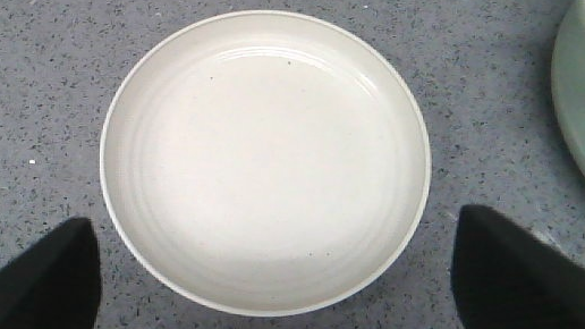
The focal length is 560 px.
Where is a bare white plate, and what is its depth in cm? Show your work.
Location: (266, 165)
Edge pixels: (100, 163), (430, 163)
Size in the image = 430 - 100 = 330 px
True size ~ 19.1 cm
Distance = focal length * true size / size in the image = 560 * 19.1 / 330 = 32.4 cm
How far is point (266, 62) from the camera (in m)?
0.38
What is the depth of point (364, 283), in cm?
29.8
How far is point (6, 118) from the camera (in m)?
0.36
